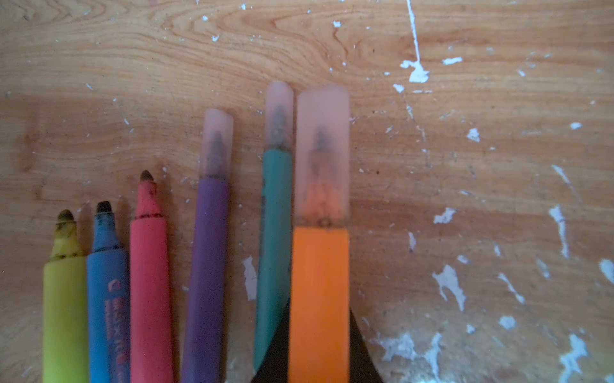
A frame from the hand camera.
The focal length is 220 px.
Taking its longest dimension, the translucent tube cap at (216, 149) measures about 0.034 m.
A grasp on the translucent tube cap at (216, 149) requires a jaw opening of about 0.016 m.
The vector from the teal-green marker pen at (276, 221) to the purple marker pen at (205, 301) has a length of 0.048 m.
